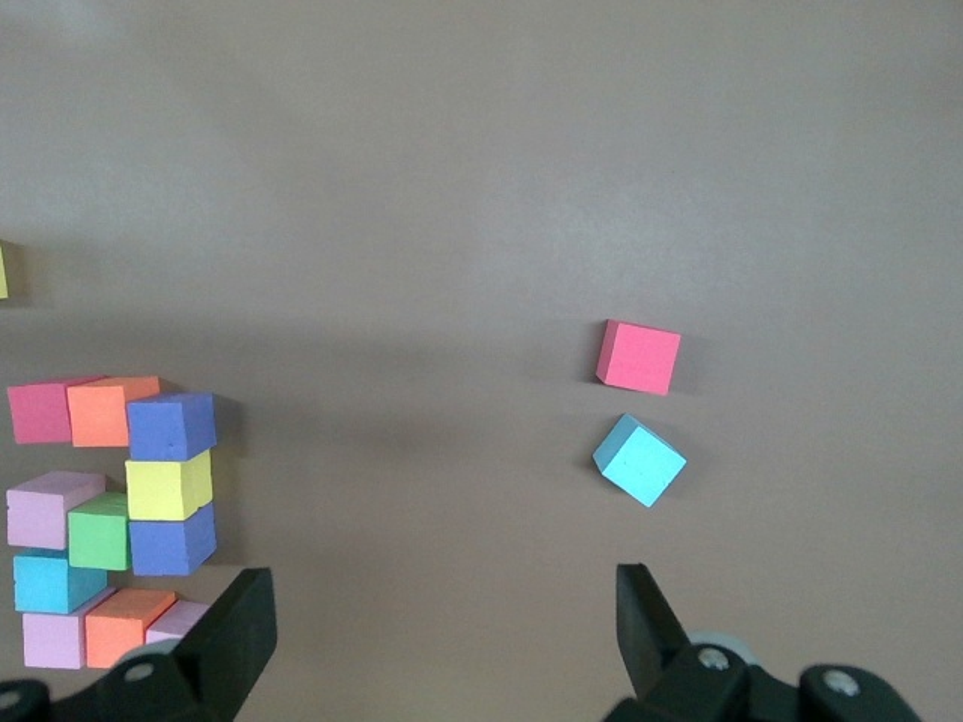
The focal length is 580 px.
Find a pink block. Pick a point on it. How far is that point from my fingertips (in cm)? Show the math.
Where the fingertips would meet: pixel (446, 575), depth: about 16.4 cm
Pink block: pixel (637, 360), depth: about 54.2 cm
Ahead = object depth - fingertip depth = 54.2 - 16.4 = 37.8 cm
Right of the fingertips: about 15.2 cm
Down from the fingertips: about -6.3 cm
Distance = sqrt(ahead^2 + right^2 + down^2) = sqrt(37.8^2 + 15.2^2 + (-6.3)^2) = 41.2 cm
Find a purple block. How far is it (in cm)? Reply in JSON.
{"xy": [54, 640], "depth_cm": 61.5}
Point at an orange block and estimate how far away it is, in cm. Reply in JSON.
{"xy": [118, 623], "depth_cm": 61.1}
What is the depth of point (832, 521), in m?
0.610
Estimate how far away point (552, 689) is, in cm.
65.3
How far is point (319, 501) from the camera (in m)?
0.642
